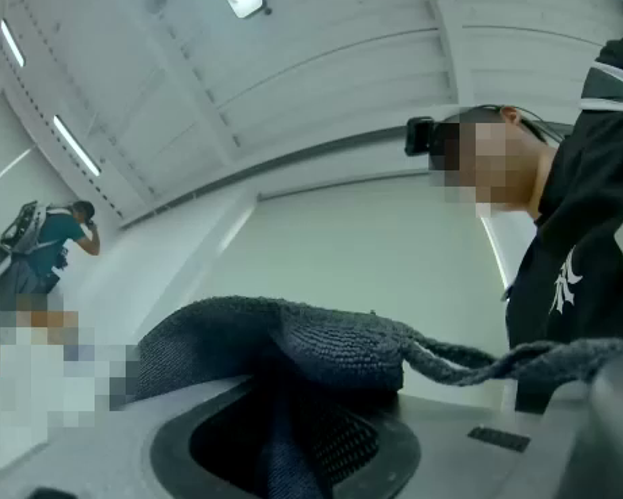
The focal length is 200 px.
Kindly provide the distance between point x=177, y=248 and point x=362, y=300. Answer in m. Roughly 1.378 m.
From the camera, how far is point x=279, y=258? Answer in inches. Roughly 44.9 in.
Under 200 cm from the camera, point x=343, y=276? Yes.
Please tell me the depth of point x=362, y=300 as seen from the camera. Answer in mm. Roughly 784 mm.
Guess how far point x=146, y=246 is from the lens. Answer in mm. Roughly 1752 mm.
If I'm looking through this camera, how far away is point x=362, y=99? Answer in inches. Roughly 55.2 in.
